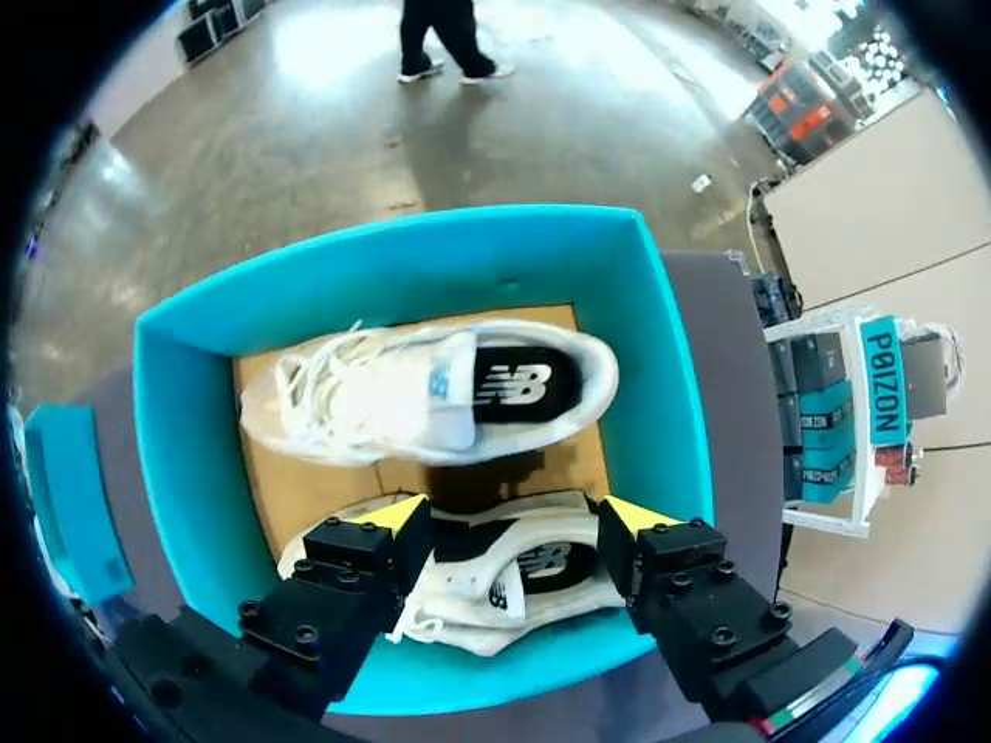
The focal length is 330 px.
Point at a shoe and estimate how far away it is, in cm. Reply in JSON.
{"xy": [442, 395], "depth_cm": 16.0}
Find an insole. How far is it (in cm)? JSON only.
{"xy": [524, 383], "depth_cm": 24.5}
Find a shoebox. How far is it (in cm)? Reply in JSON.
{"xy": [298, 491], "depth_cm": 24.0}
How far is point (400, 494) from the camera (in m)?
0.255
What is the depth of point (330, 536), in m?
0.068
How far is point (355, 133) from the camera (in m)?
1.092
